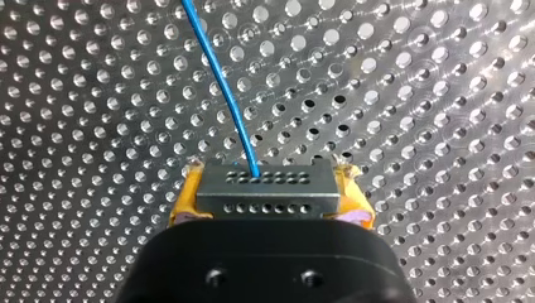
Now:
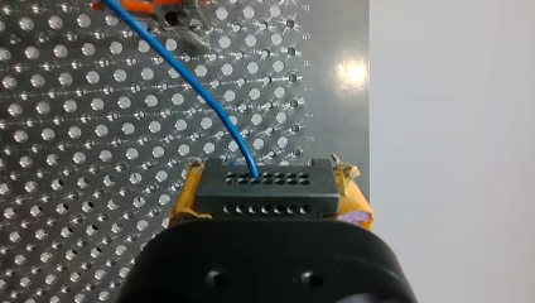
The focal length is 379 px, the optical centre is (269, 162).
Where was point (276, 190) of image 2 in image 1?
moved
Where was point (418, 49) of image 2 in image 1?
out of view
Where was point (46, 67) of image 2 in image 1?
out of view
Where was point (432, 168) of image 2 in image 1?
out of view
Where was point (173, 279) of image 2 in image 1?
on the gripper
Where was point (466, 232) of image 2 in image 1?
out of view
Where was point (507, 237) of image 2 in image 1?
out of view
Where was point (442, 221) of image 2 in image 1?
out of view
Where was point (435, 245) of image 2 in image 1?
out of view
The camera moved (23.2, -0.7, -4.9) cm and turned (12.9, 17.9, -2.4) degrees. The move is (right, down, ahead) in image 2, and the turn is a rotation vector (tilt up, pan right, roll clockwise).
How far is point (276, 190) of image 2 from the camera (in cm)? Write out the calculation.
Match in image 1: it moved, so can't triangulate
Depth by eye ≈ 11.7 cm
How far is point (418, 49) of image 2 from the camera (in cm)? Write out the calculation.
Match in image 1: out of view, so can't triangulate
Depth by eye ≈ 34.5 cm
